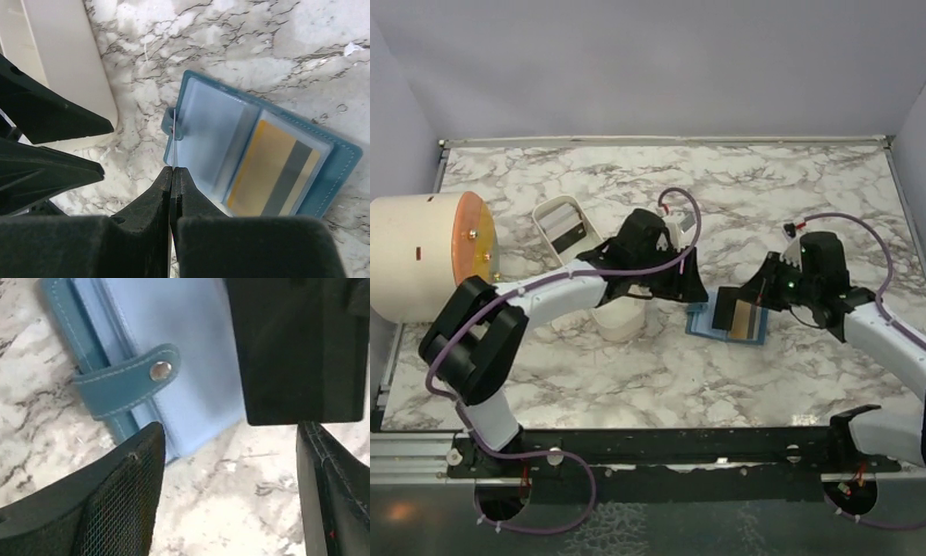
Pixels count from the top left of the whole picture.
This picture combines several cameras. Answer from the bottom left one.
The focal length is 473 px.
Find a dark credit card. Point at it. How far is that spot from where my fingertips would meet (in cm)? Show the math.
Where the fingertips would meet: pixel (230, 432), depth ≈ 14.9 cm
Dark credit card: pixel (297, 337), depth ≈ 18.7 cm
Forward = object depth - fingertip depth = 18.7 - 14.9 = 3.8 cm
Right of the fingertips ≈ 2.5 cm
Down from the fingertips ≈ -3.3 cm
Straight-line distance = √(forward² + right² + down²) = √(3.8² + 2.5² + (-3.3)²) = 5.6 cm
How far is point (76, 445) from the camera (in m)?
0.208
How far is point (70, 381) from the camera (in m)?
0.204
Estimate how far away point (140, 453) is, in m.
0.113
